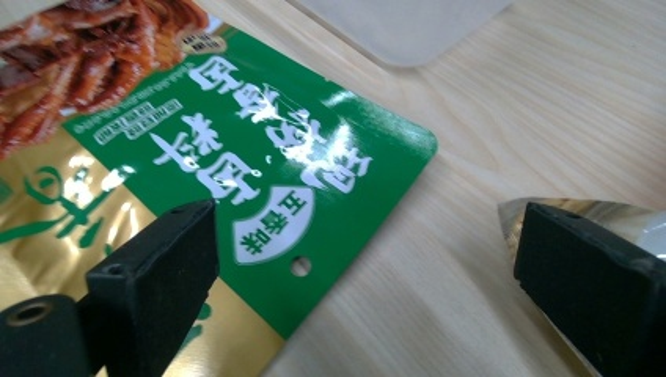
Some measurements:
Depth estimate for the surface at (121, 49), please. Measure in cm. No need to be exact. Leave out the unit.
17
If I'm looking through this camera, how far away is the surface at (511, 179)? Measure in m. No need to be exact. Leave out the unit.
0.16
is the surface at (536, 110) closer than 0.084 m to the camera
No
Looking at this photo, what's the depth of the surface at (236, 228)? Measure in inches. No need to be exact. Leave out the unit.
5
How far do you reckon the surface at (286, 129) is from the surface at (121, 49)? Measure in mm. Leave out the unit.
99
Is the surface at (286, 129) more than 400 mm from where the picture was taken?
No
